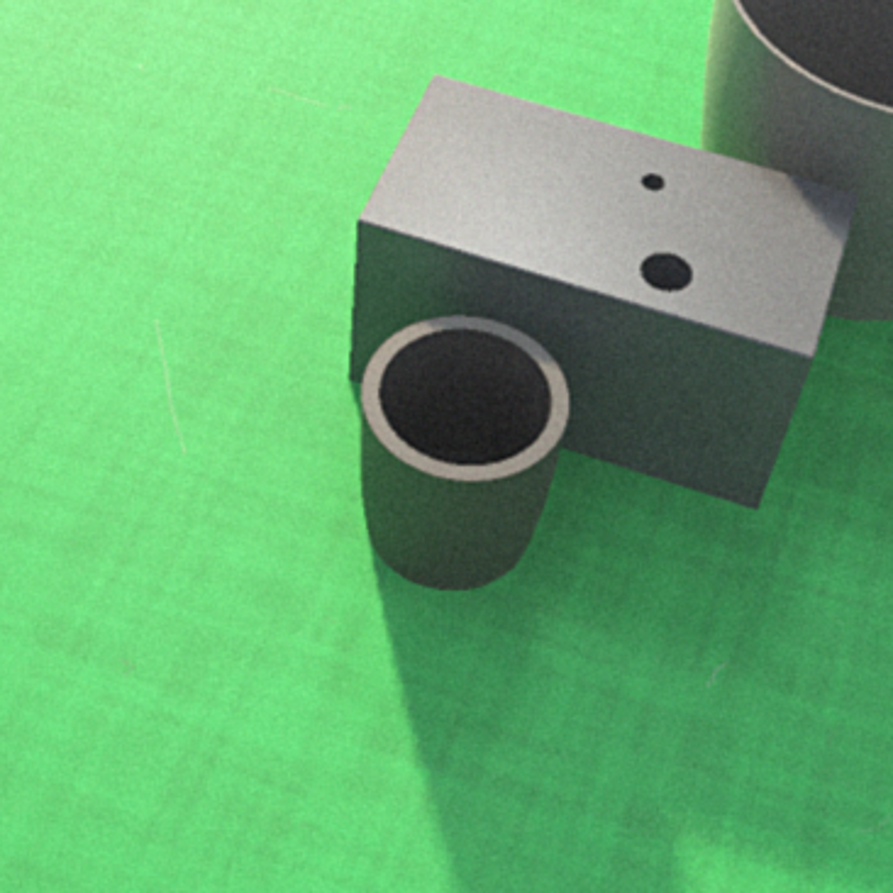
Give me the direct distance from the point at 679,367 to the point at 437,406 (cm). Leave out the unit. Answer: 5.9
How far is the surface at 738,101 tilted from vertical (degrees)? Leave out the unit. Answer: 4
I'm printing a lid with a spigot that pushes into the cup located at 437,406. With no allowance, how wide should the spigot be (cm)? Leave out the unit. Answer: 3.9
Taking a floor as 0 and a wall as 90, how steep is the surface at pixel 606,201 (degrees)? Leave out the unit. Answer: 0
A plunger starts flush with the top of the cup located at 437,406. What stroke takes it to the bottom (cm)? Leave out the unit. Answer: 4.4
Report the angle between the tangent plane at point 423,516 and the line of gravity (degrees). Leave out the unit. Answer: 1
